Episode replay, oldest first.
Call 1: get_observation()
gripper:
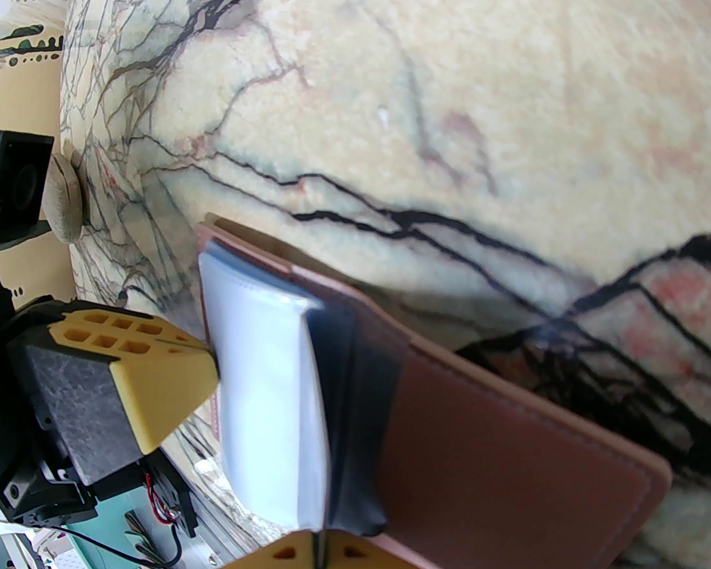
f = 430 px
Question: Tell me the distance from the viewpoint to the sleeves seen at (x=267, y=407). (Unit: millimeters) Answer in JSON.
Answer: {"answer_mm": 126}

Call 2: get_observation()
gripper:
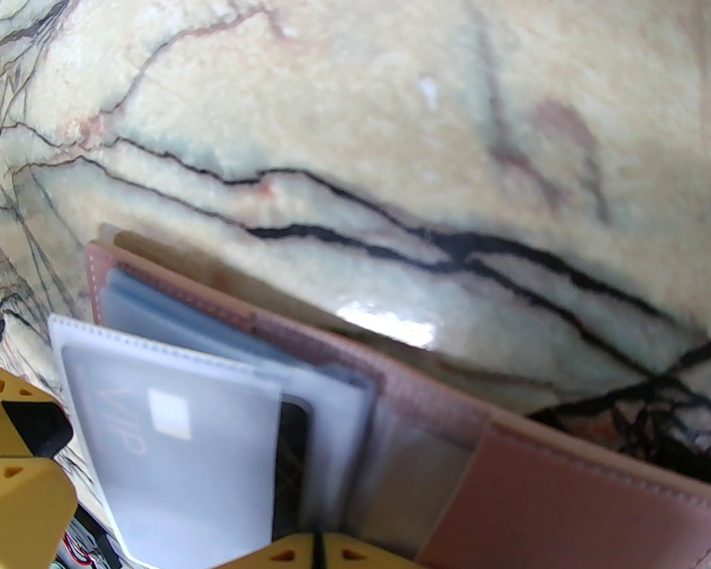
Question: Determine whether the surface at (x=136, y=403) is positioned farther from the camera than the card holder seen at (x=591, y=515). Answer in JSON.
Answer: {"answer": true}

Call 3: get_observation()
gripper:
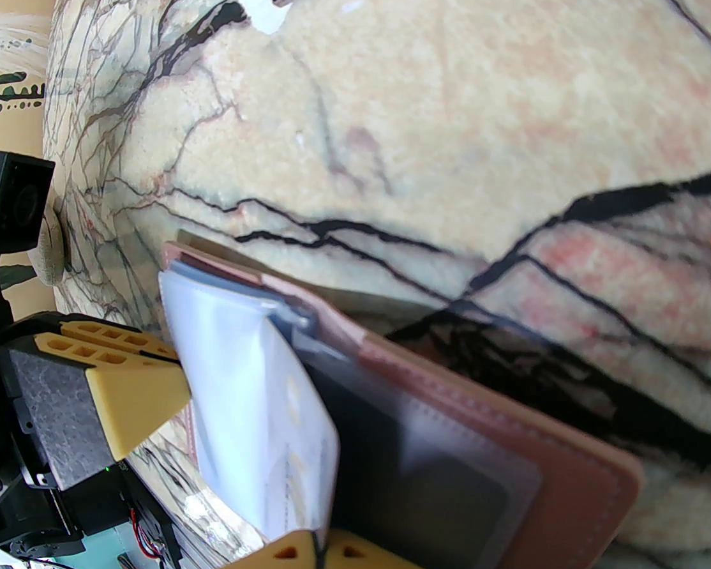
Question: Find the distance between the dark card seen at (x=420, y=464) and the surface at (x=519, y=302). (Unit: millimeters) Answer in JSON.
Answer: {"answer_mm": 35}

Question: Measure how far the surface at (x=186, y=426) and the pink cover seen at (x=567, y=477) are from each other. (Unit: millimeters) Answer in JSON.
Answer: {"answer_mm": 173}

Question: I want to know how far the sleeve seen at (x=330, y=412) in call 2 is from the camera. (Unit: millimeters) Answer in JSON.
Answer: {"answer_mm": 68}

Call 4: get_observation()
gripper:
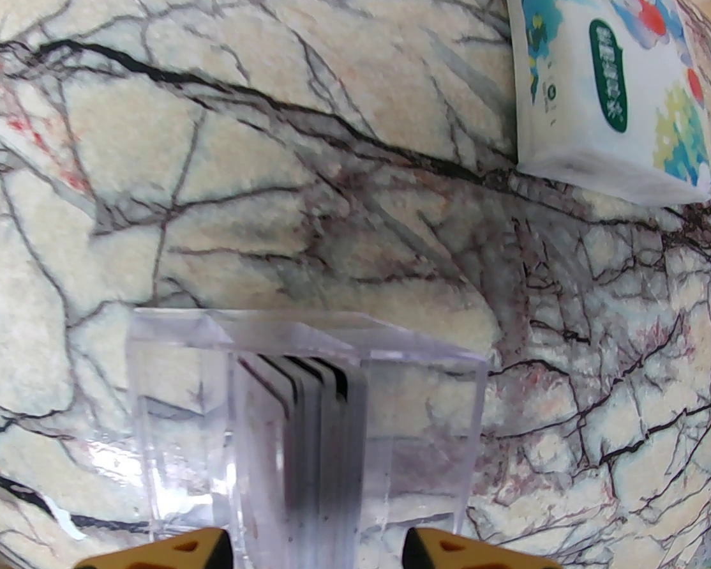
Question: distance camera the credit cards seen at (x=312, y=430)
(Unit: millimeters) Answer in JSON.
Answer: {"answer_mm": 94}

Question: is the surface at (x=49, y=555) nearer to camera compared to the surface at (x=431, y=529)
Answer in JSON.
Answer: {"answer": false}

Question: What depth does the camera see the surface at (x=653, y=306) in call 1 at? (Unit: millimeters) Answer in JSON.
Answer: {"answer_mm": 55}

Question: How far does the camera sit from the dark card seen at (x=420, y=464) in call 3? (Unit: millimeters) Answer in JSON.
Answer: {"answer_mm": 76}

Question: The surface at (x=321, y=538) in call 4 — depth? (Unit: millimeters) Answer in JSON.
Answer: {"answer_mm": 96}

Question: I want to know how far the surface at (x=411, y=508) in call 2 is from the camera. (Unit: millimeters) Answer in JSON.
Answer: {"answer_mm": 70}

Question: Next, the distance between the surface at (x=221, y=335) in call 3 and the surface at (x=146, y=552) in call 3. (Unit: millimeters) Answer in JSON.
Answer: {"answer_mm": 314}

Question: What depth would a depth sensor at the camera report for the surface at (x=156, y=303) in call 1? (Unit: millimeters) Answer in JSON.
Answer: {"answer_mm": 215}

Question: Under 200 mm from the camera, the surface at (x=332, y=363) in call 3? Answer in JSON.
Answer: {"answer": true}

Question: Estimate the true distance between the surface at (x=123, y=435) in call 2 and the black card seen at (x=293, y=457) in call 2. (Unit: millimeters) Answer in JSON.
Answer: {"answer_mm": 40}

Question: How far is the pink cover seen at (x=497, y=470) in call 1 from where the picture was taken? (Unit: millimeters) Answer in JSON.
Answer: {"answer_mm": 73}

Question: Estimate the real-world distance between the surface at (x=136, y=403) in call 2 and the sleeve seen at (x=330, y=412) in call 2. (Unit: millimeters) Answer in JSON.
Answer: {"answer_mm": 39}

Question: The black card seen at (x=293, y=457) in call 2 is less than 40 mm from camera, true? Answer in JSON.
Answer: {"answer": false}

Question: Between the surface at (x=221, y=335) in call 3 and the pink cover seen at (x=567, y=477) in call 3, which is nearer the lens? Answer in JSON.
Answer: {"answer": "pink cover seen at (x=567, y=477) in call 3"}

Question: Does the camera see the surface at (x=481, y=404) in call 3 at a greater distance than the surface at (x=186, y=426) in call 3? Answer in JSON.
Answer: {"answer": false}

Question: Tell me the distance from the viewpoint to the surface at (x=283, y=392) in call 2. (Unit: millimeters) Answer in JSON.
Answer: {"answer_mm": 68}

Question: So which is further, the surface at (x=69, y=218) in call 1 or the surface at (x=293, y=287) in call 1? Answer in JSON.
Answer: {"answer": "surface at (x=69, y=218) in call 1"}

